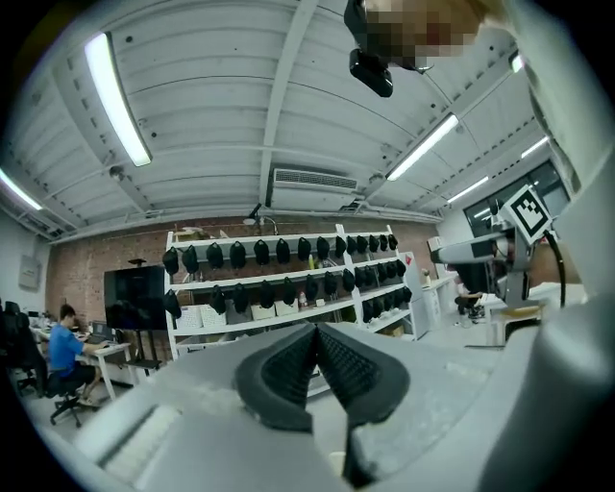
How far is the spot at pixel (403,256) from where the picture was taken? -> 2.19m from the camera.
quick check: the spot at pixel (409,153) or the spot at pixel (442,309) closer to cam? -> The spot at pixel (409,153), I think.
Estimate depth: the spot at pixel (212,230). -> It's roughly 1.92m from the lens.
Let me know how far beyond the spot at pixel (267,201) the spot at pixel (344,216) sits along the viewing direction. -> That's about 0.49m.
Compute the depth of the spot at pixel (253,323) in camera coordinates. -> About 1.23m.
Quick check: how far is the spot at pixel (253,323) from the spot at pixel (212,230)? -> Around 1.54m.
